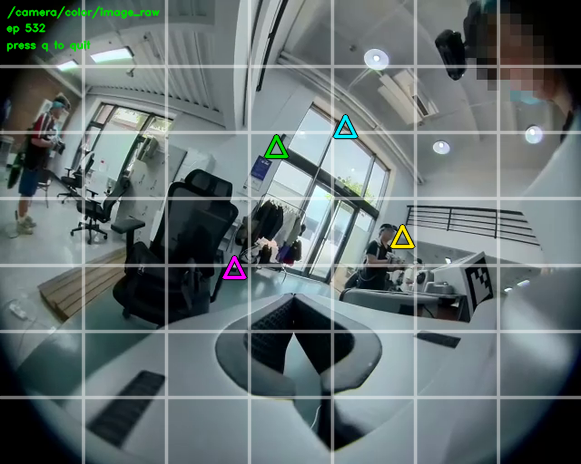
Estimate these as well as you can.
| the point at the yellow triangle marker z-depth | 14.2ft. |
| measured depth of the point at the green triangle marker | 8.9ft. |
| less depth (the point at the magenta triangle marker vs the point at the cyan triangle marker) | The point at the magenta triangle marker. |
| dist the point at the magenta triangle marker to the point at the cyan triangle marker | 16.1ft. |
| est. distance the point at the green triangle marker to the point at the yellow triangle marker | 17.0ft. |
